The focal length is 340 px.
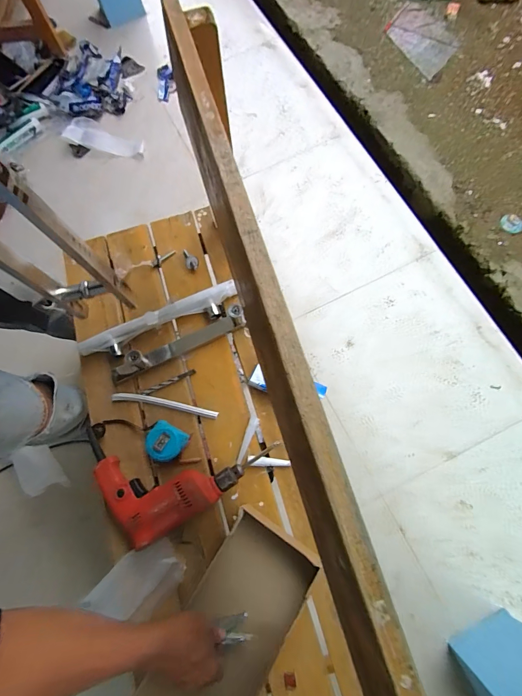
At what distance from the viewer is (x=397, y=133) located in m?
1.536

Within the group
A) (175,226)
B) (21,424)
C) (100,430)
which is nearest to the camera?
(21,424)

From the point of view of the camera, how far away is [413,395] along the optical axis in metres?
1.065

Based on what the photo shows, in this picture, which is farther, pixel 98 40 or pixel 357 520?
pixel 98 40

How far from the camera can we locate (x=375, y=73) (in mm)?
1654

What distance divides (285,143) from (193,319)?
100.2 centimetres

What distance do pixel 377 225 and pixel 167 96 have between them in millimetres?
1018

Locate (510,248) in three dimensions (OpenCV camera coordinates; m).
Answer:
(0.961, -0.382, 1.345)

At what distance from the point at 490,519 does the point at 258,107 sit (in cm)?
164.6

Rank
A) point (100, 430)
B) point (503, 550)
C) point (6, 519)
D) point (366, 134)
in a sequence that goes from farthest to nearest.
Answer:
point (366, 134) → point (6, 519) → point (503, 550) → point (100, 430)

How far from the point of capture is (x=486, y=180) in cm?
144.9

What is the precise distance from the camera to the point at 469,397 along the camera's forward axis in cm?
104.7

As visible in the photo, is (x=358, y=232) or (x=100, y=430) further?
(x=358, y=232)

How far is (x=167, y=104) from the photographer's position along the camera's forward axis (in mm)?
1438

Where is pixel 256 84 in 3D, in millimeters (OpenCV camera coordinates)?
(-20, -1068, 1429)

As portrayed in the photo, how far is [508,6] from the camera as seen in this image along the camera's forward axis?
168.3 centimetres

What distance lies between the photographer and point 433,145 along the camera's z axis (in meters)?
1.502

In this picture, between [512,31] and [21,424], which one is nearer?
[21,424]

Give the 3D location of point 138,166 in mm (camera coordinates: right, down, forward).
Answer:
(-489, -723, 1385)

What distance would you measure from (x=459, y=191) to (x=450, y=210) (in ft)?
0.378

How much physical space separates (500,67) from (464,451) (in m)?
1.713

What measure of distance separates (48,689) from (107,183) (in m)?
1.535

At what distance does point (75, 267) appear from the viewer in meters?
0.782
